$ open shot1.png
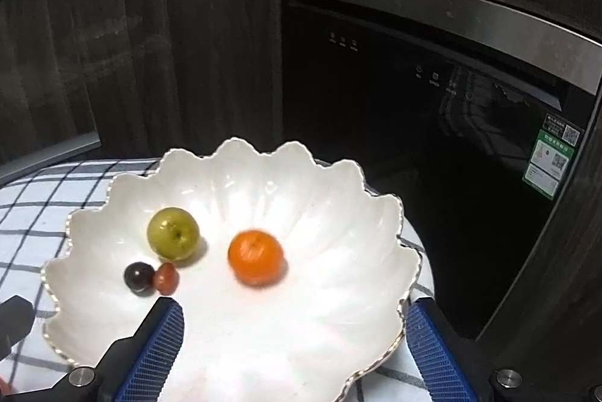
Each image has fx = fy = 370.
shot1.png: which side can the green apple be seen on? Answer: left
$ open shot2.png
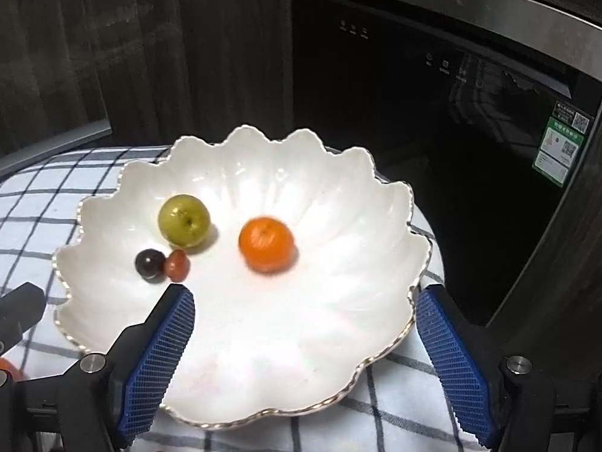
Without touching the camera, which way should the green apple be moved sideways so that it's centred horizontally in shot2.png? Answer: right
